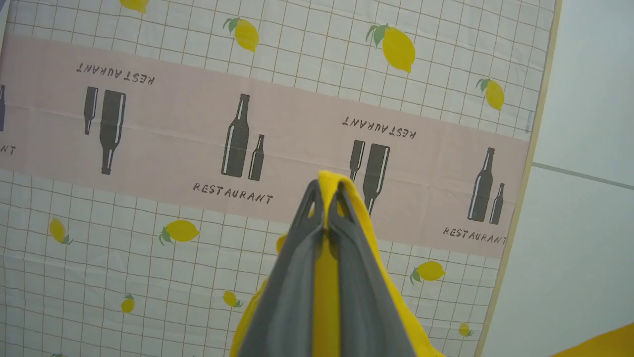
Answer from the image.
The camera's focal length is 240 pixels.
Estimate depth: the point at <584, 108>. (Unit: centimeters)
77.0 cm
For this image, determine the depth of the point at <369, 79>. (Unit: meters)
0.543 m
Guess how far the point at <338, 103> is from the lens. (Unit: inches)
21.3 in
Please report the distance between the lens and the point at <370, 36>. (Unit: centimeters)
53.6 cm
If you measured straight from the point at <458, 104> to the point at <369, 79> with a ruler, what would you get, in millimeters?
220 mm
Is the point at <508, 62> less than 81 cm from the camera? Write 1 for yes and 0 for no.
1
